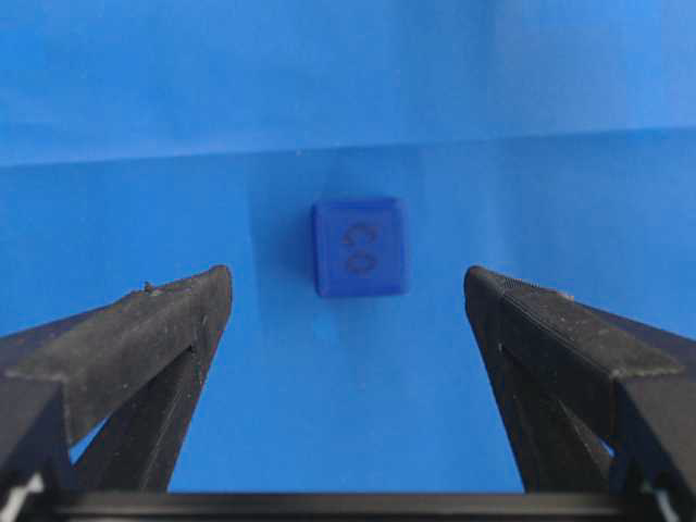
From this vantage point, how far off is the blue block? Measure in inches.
11.2in
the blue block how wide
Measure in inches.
1.5in
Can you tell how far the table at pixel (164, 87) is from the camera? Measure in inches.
12.5in
